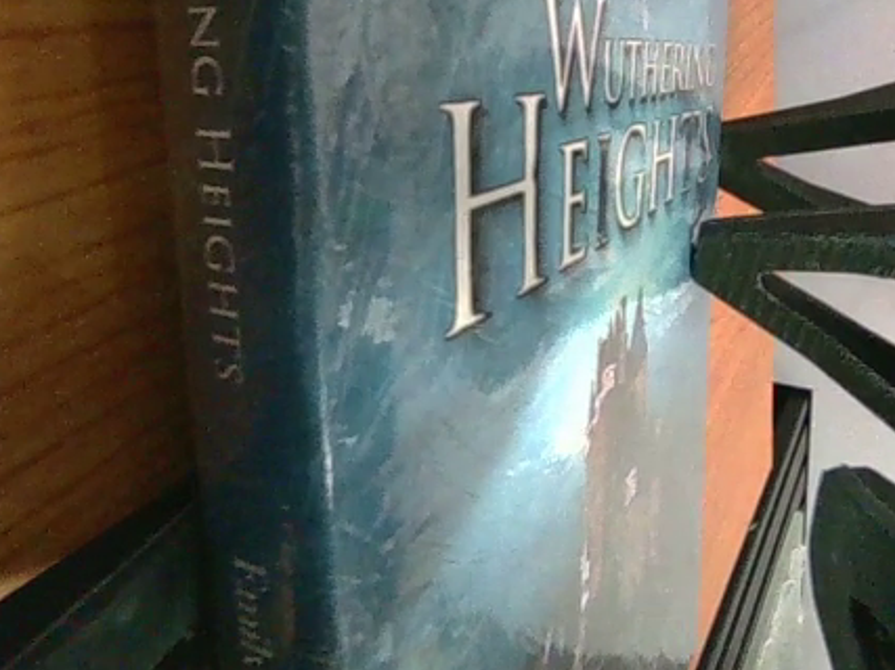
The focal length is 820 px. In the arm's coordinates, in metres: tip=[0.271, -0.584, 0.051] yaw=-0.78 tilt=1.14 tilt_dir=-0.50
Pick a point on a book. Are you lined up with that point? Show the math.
Book: at (476, 239)
Spot straight below the gripper: (485, 503)
Offset right in the picture ≈ -0.002 m
Offset up in the picture ≈ 0.032 m
Picture right, in the arm's axes = (cos(yaw), sin(yaw)) = (cos(-0.78), sin(-0.78)) = (0.711, -0.703)
Picture up, in the arm's axes = (-sin(yaw), cos(yaw)) = (0.703, 0.711)
Move = offset right · picture right + offset up · picture up = -0.002 · (0.711, -0.703) + 0.032 · (0.703, 0.711) = (0.021, 0.024) m
New position = tip + move = (0.271, -0.584) + (0.021, 0.024) = (0.292, -0.560) m
Distance to move = √(0.021² + 0.024²) = 0.032 m
Lined up (within 0.02 m)? 0.032 ≥ 0.02, so no
